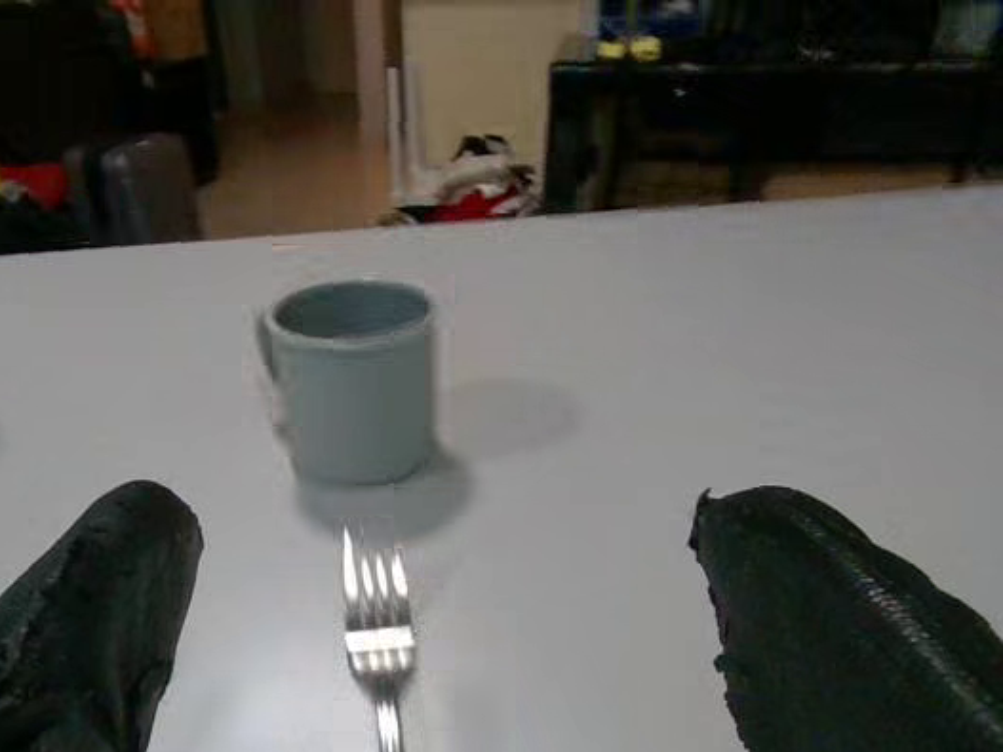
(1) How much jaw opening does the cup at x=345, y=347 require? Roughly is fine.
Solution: approx. 74 millimeters
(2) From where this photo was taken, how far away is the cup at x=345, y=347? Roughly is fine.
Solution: approx. 328 millimeters
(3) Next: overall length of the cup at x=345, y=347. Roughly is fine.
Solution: approx. 104 millimeters
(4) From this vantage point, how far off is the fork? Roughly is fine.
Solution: approx. 286 millimeters
